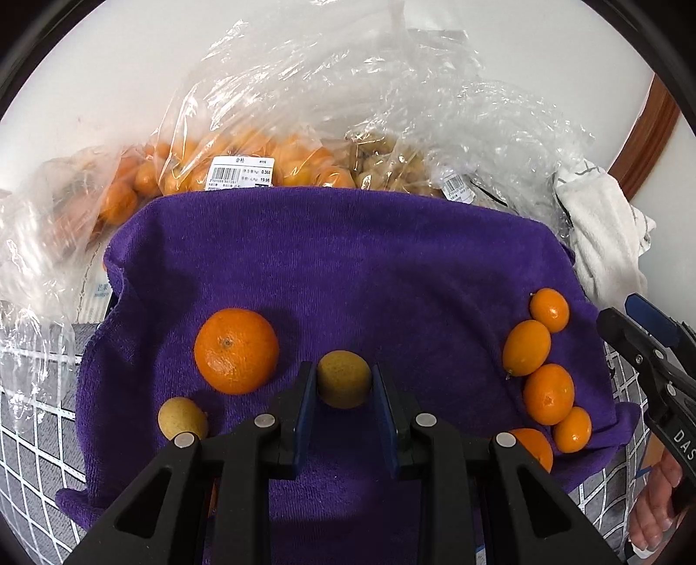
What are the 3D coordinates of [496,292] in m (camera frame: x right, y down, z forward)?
(0.114, -0.007, 0.177)

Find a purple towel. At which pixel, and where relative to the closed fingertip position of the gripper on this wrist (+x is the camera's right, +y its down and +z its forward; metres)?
(348, 270), offset (0.003, -0.055, 0.039)

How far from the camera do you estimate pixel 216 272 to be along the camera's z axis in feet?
0.509

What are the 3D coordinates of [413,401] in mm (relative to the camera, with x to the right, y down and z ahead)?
(25, 36, 90)

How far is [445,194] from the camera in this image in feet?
0.619

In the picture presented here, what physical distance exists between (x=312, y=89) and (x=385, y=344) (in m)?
0.215

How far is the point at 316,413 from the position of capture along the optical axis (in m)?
0.125

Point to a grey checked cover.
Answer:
(31, 439)

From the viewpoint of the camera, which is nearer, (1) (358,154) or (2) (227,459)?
(2) (227,459)

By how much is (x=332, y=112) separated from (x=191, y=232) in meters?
0.157

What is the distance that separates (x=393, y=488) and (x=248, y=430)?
0.087m

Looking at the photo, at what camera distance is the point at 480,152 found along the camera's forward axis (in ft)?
0.687

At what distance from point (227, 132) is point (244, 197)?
90 mm

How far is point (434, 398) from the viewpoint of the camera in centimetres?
13.6

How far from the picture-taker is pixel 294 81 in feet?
0.551

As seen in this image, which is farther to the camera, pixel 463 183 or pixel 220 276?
pixel 463 183

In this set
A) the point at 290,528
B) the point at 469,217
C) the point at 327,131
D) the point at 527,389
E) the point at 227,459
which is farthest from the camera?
the point at 327,131

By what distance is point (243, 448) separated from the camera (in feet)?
0.207

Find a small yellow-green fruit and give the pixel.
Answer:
[343,379]

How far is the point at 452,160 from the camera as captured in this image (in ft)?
0.623
